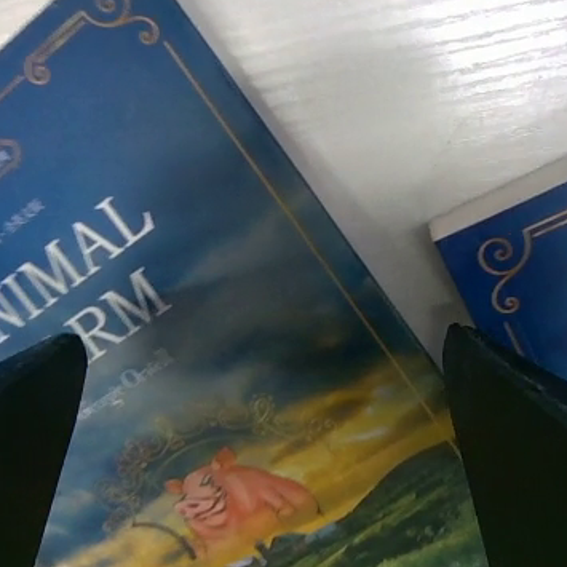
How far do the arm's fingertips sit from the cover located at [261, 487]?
That's about 48 millimeters.

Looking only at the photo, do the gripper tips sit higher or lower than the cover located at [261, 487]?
The gripper tips are higher in the photo.

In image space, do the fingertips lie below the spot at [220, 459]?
No.

